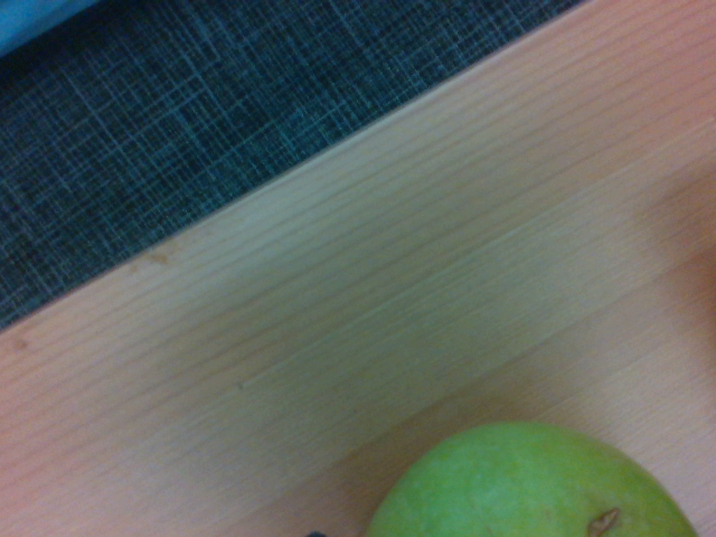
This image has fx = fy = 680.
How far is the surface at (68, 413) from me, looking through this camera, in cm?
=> approximately 13.1 centimetres
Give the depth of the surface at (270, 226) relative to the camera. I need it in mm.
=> approximately 129 millimetres
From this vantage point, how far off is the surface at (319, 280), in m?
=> approximately 0.130 metres
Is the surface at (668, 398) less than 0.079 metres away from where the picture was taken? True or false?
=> false
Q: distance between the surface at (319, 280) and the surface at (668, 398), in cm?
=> approximately 7.5 centimetres
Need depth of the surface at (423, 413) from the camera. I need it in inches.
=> approximately 5.4 inches
